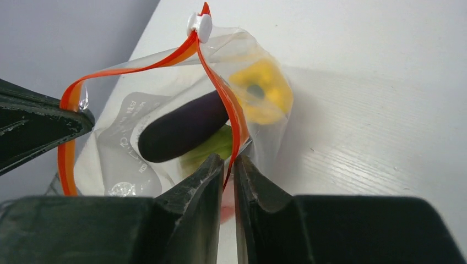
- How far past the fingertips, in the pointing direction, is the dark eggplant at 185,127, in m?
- 0.080 metres.
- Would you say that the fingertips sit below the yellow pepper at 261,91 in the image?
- Yes.
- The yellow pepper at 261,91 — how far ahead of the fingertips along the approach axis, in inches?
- 5.3 inches.
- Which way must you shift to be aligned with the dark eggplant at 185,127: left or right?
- Left.
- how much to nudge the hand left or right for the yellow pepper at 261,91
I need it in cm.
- Right: 3.8 centimetres.
